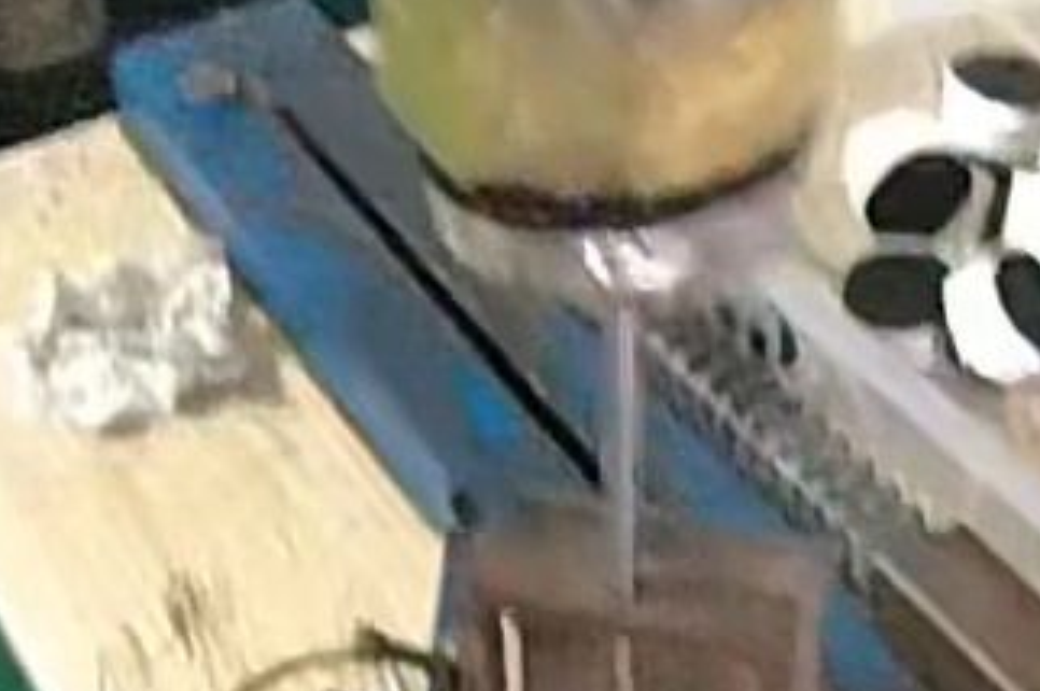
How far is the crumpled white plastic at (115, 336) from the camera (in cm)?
76.4
